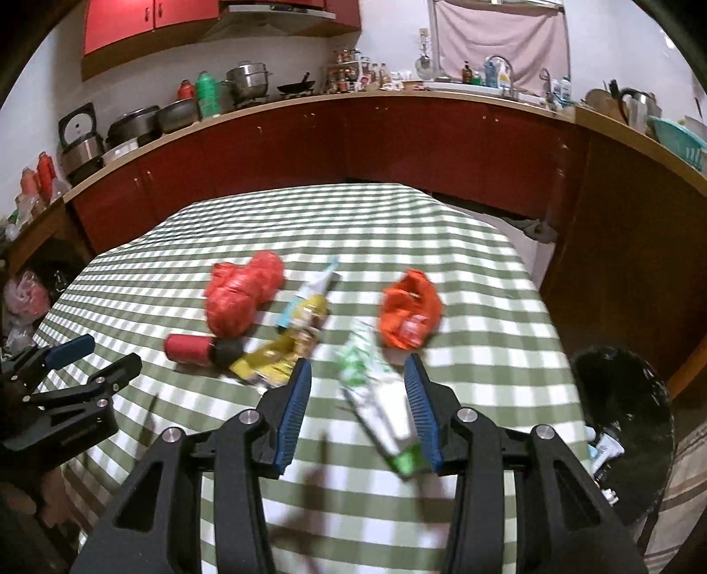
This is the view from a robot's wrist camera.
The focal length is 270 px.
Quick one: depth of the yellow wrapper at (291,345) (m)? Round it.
0.18 meters.

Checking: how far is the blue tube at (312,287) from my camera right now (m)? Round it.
0.22 meters.

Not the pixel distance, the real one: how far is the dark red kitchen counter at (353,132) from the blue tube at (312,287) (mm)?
1904 millimeters.

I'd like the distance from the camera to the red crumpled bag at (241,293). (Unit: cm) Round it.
19 centimeters.

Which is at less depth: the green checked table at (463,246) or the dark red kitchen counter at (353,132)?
The green checked table.

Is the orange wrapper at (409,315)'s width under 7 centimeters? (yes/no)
Yes.

